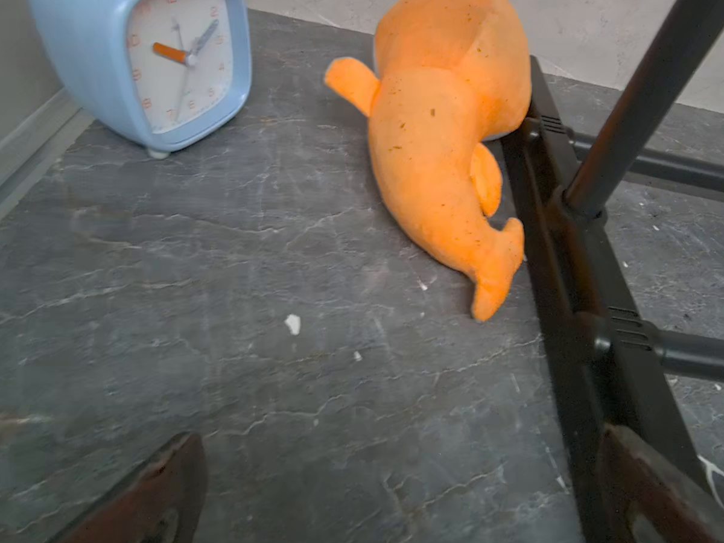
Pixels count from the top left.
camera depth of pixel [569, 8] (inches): 15.1
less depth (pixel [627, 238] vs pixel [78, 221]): pixel [78, 221]
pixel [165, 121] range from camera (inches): 9.3
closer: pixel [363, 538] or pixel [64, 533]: pixel [64, 533]
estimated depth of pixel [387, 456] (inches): 6.5
